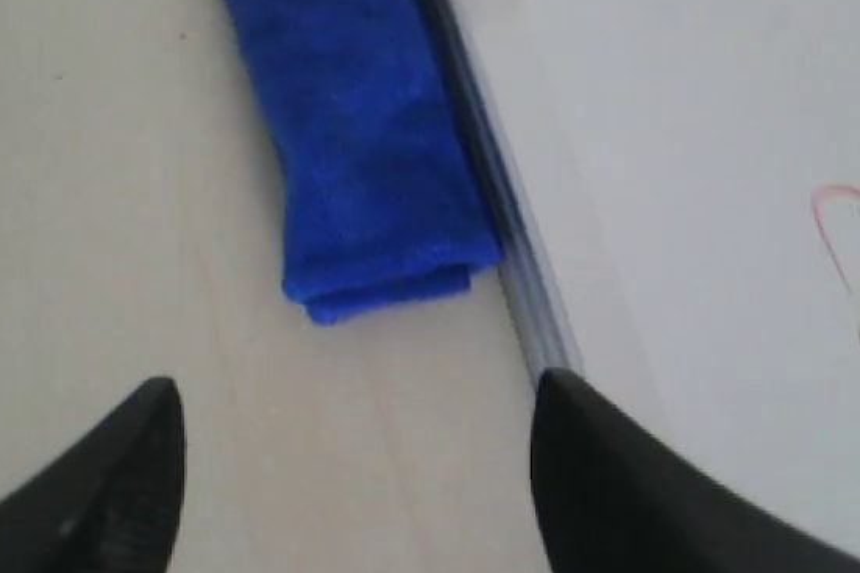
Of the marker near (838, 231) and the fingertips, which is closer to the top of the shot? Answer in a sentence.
The marker near (838, 231) is closer to the top edge than the fingertips.
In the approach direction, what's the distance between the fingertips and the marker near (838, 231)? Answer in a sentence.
In the gripper's forward direction, the gap from the tips to the marker near (838, 231) measures 18.2 centimetres.
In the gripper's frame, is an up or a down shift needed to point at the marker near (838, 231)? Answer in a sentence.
In gripper coordinates, the vertical direction toward the marker near (838, 231) is down.
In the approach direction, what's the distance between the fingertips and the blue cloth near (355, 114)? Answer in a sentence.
In the gripper's forward direction, the gap from the tips to the blue cloth near (355, 114) measures 13.7 centimetres.
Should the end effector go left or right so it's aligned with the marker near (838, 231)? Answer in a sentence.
To bring the tool in line with the marker near (838, 231), nudge it right.
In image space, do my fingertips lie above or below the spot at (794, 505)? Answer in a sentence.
The fingertips appear above the spot at (794, 505) in the photo.
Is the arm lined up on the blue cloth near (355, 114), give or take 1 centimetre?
no
